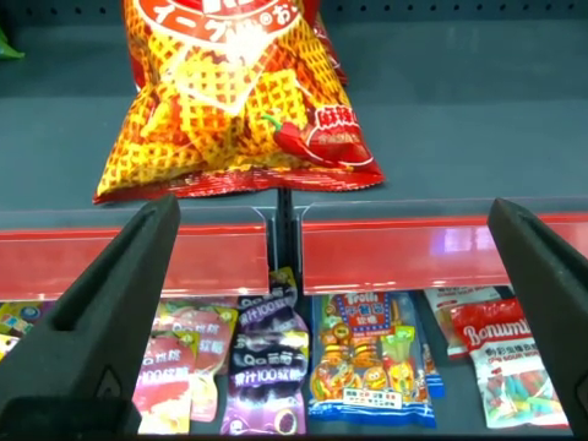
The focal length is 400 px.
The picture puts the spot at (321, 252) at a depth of 20.0 centimeters.
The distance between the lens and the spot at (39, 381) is 6.8 centimeters.
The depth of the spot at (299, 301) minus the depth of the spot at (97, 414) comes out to 52.6 centimeters.
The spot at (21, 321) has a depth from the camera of 56.4 centimeters.
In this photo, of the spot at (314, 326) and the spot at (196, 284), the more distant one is the spot at (314, 326).
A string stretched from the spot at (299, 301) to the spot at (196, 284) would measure 39.4 centimeters.
